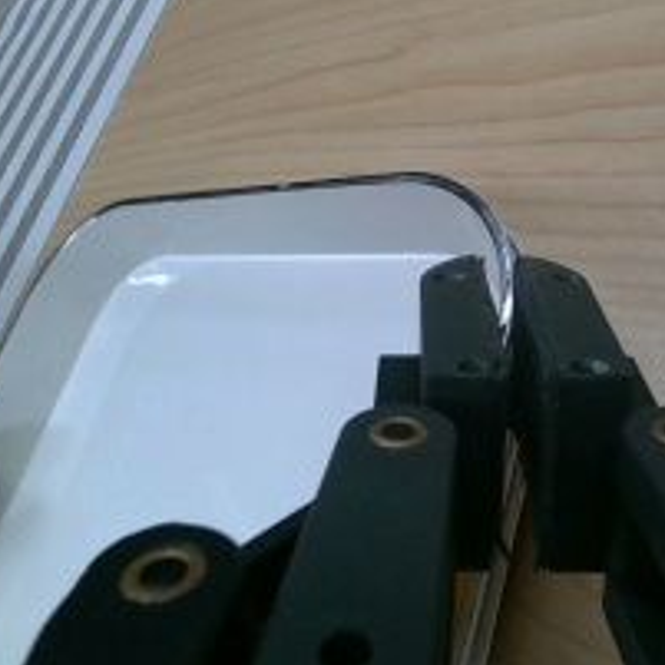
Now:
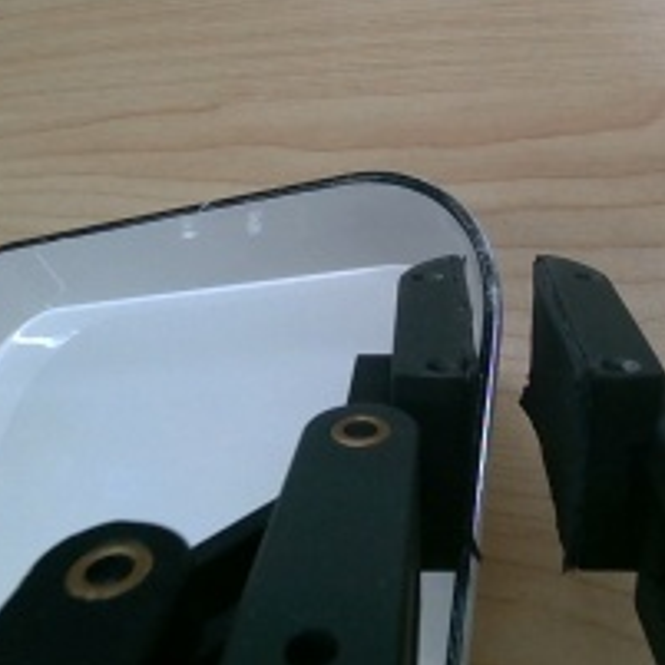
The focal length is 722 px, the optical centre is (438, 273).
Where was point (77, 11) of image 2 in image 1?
out of view
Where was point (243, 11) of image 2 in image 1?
out of view
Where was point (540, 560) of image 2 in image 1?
out of view
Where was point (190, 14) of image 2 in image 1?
out of view
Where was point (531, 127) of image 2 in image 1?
out of view
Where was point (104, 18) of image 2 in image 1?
out of view
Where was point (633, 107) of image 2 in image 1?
out of view
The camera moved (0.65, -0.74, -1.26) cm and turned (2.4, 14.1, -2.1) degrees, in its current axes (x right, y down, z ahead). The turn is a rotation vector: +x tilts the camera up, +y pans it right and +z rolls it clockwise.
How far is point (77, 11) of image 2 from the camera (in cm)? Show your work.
Match in image 1: out of view, so can't triangulate
Estimated depth ≈ 26.8 cm
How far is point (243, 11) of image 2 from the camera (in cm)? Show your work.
Match in image 1: out of view, so can't triangulate
Estimated depth ≈ 24.0 cm
